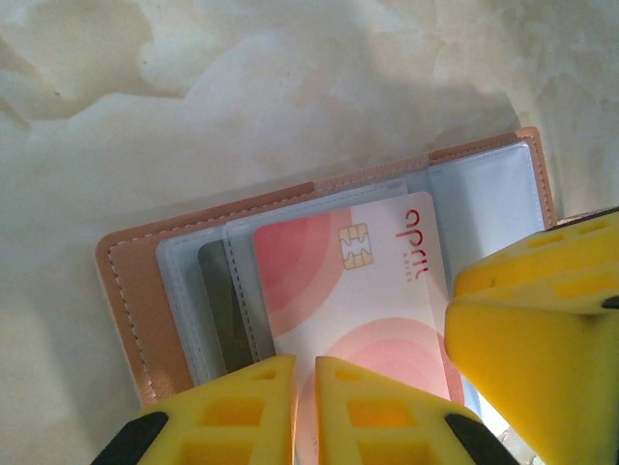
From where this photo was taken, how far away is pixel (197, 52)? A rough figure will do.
About 0.10m
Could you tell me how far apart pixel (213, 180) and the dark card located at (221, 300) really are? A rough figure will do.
About 0.03m
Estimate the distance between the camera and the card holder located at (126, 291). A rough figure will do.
About 0.09m
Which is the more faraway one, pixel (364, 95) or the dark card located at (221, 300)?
Pixel (364, 95)
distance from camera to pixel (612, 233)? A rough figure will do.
About 0.10m
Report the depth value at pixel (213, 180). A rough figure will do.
About 0.10m
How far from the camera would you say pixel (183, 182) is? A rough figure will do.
About 0.10m
